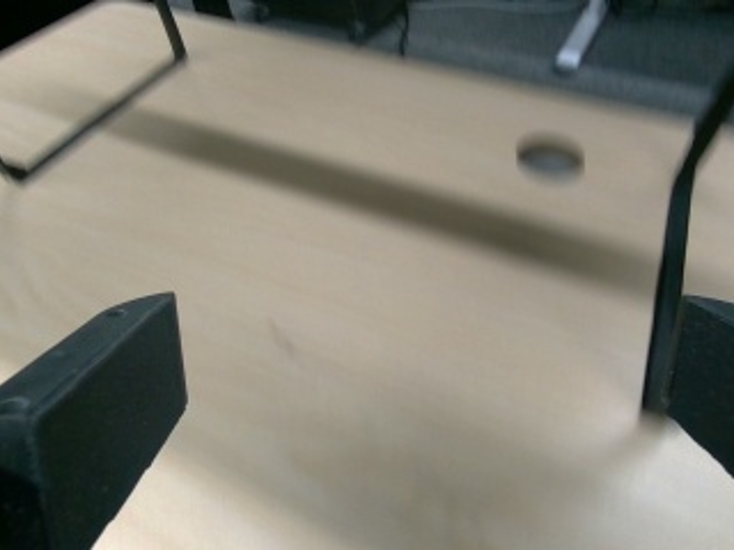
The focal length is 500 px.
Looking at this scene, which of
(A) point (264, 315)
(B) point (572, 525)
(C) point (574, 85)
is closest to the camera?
(B) point (572, 525)

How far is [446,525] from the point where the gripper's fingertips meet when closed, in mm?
151

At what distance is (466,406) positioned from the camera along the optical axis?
0.835 feet

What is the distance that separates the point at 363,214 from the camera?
346 millimetres

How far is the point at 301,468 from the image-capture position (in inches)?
9.53

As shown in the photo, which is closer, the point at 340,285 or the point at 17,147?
the point at 340,285

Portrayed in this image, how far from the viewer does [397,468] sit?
0.781ft

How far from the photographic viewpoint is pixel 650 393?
25.2 cm

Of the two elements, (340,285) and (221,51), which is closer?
(340,285)

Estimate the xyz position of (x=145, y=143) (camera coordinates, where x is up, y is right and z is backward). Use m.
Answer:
(0.109, -0.182, -0.412)

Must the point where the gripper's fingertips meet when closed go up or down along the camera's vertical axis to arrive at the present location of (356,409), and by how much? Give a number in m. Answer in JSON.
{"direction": "down", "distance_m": 0.063}

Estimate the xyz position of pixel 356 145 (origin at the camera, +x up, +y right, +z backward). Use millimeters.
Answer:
(103, -8, -397)

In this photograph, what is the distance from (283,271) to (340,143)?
0.451 ft

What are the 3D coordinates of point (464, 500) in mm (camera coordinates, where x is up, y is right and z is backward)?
(-103, 44, -225)

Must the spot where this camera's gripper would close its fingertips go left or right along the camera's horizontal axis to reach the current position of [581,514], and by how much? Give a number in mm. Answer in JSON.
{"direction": "right", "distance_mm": 85}

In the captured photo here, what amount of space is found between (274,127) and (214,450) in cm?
27.0

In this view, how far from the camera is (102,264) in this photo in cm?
32.5

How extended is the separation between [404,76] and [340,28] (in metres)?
1.383

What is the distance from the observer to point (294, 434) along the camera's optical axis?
0.828ft

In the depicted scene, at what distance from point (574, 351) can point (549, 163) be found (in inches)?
6.40

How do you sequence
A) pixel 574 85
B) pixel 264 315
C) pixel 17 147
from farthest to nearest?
pixel 574 85 > pixel 17 147 > pixel 264 315

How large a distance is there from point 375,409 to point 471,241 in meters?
0.130

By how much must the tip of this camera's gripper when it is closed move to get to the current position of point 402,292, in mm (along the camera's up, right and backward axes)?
(-4, 11, -188)

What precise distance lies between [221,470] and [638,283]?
25.7 centimetres

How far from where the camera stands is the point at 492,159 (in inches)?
14.92

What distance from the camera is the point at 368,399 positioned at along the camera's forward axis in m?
0.263

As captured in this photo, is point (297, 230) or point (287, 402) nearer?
point (287, 402)
